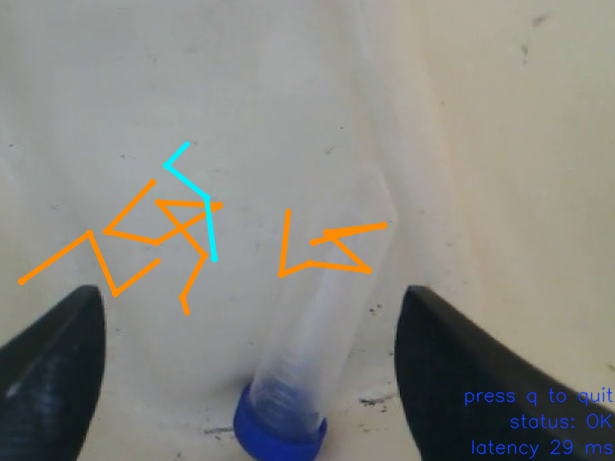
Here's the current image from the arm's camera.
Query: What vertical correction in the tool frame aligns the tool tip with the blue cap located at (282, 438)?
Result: Down 82 mm
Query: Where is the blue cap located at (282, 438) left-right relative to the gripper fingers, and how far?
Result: Right 10 mm
